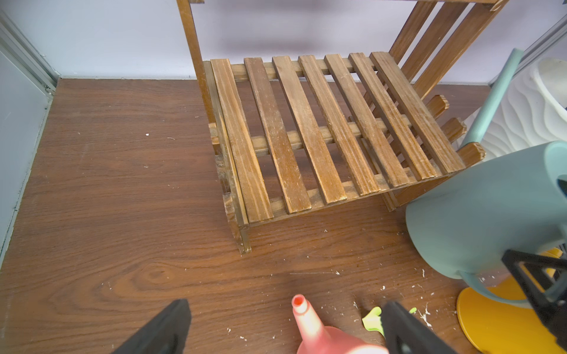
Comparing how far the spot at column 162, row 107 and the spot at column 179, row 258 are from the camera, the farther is the spot at column 162, row 107.
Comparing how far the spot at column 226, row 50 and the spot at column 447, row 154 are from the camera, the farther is the spot at column 226, row 50.
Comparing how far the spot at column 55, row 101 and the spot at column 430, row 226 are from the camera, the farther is the spot at column 55, row 101.
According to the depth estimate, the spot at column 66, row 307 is 25.8 cm from the camera.
